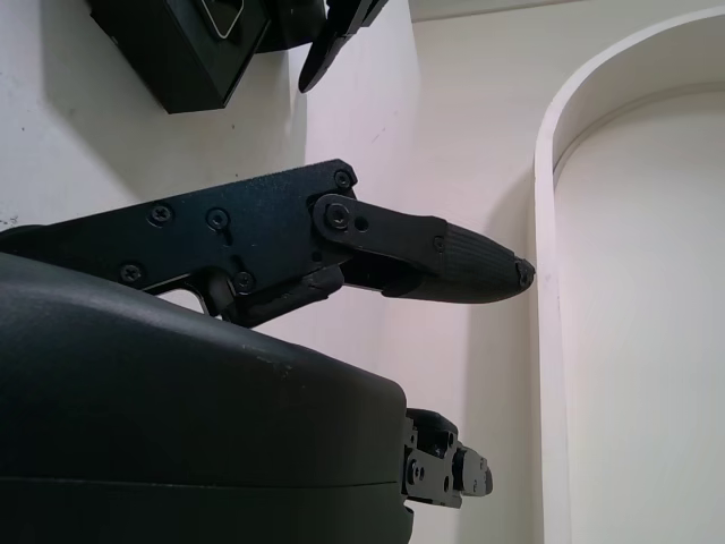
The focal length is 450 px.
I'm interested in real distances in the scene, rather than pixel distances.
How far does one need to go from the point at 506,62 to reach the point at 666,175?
545 mm

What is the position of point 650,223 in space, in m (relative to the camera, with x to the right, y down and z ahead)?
(0.562, -0.099, 0.888)

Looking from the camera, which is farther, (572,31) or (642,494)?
(572,31)

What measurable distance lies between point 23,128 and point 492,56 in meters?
1.309

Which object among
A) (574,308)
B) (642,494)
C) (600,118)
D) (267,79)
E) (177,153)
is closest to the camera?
(177,153)

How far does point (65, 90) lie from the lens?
0.667 feet

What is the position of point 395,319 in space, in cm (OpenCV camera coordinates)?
(4.9, 9.3, 90.8)

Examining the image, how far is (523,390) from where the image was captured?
78.3 cm

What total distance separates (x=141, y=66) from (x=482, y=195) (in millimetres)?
920

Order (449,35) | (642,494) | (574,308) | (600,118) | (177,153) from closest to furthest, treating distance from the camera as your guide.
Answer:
(177,153)
(642,494)
(574,308)
(600,118)
(449,35)

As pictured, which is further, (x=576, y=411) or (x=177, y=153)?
(x=576, y=411)

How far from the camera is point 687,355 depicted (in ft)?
2.455

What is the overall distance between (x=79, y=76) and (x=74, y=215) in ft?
0.218

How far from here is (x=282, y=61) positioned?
1.342ft

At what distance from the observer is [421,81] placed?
1.274 metres

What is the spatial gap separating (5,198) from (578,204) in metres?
0.994

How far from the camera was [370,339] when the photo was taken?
0.835m

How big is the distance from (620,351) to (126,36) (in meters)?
0.835

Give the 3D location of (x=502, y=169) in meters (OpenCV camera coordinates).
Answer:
(0.319, -0.253, 1.082)

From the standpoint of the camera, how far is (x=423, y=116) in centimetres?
121.6

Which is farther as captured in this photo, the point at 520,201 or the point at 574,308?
the point at 520,201

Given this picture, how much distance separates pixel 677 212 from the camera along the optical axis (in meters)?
0.882

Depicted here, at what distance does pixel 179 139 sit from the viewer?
279mm
